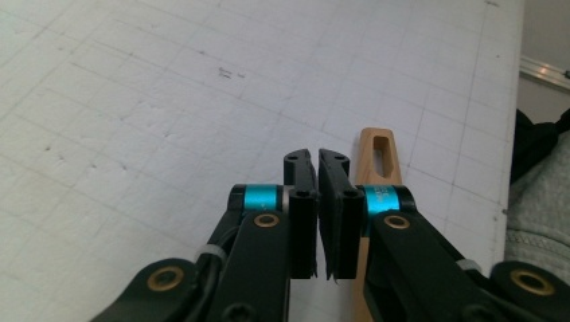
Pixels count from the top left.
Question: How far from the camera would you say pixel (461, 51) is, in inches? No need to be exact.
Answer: 7

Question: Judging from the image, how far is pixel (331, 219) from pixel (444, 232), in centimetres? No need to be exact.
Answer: 9

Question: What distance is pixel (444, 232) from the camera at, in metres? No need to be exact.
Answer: 0.14

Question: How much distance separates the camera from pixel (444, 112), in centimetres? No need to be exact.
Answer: 17

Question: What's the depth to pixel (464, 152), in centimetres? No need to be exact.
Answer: 16

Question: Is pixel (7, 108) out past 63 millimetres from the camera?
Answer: Yes

